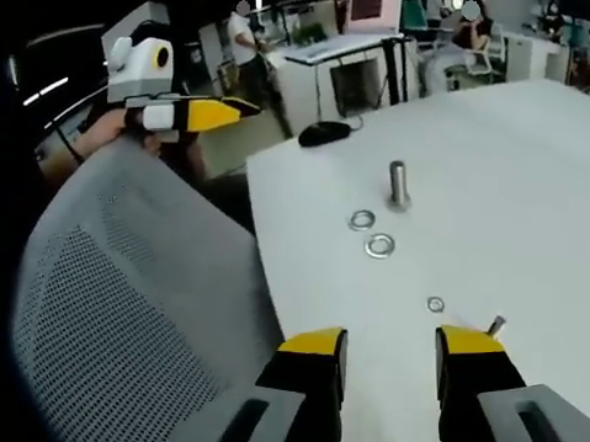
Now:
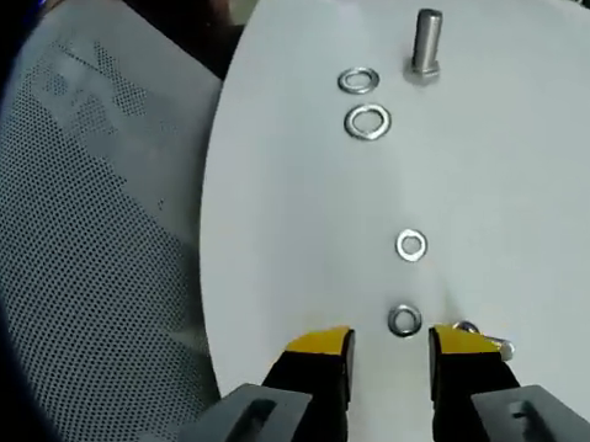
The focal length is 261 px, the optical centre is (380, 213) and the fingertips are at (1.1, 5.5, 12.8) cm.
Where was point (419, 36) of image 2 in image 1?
[393, 182]
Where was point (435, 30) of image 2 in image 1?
[402, 174]
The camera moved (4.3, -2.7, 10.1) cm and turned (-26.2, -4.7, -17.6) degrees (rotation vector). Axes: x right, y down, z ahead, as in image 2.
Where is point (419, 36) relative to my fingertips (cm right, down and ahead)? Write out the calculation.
Same point in image 1: (393, 182)
Lens distortion: too large to triangulate
Estimated depth ≈ 16.5 cm
Right of the camera ≈ 3.0 cm
Down from the camera ≈ -13.6 cm
From the fingertips = (right, down, depth) - fingertips = (3.0, -13.6, 16.5) - (1.1, 5.5, 12.8) = (1.9, -19.1, 3.7) cm
Between the fingers? no
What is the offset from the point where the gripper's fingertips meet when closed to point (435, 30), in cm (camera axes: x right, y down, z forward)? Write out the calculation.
Same point in image 1: (402, 174)
Lens distortion: too large to triangulate
Estimated depth ≈ 15.5 cm
Right of the camera ≈ 4.0 cm
Down from the camera ≈ -13.5 cm
From the fingertips = (right, down, depth) - fingertips = (4.0, -13.5, 15.5) - (1.1, 5.5, 12.8) = (2.9, -19.0, 2.7) cm
Between the fingers? no
